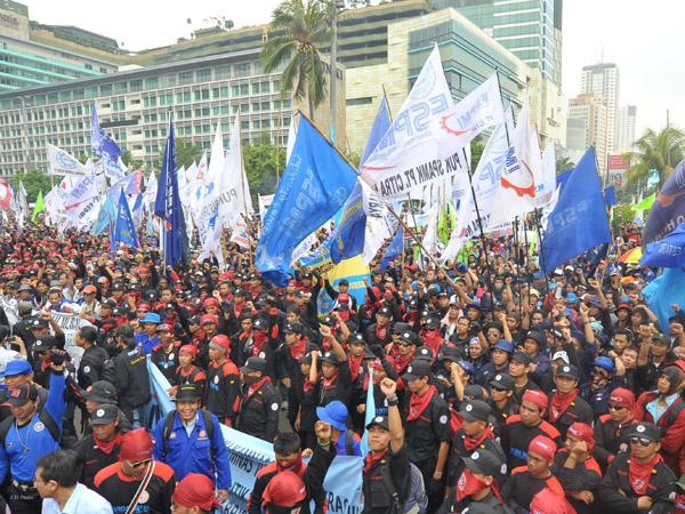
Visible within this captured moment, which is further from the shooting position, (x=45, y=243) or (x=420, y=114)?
(x=45, y=243)

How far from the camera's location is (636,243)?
701 inches

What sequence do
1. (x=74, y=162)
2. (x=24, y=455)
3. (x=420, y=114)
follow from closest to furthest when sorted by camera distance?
(x=24, y=455)
(x=420, y=114)
(x=74, y=162)

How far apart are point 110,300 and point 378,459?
6.50m

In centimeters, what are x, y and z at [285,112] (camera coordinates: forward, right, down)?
(7769, -831, -2124)

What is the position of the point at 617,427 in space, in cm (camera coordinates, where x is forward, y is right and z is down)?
(497, 258, 161)

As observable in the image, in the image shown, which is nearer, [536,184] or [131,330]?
[131,330]

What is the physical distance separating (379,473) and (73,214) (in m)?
17.9

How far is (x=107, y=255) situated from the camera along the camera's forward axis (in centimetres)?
1631

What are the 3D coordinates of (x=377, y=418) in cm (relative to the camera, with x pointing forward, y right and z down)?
(409, 27, 125)

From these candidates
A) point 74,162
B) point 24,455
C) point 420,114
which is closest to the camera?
point 24,455

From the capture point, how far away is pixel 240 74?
77812 mm

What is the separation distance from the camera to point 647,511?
4.14 meters

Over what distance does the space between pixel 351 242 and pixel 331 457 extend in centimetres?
470

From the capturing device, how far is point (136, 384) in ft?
21.9

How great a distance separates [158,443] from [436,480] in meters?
2.66

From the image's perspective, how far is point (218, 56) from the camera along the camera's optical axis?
79.1 meters

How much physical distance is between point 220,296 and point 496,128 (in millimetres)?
6083

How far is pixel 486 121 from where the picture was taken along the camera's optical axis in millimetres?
7793

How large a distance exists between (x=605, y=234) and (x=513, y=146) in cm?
187

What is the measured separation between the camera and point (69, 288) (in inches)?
467

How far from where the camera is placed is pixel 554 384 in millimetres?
6008

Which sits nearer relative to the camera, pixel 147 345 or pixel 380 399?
pixel 380 399
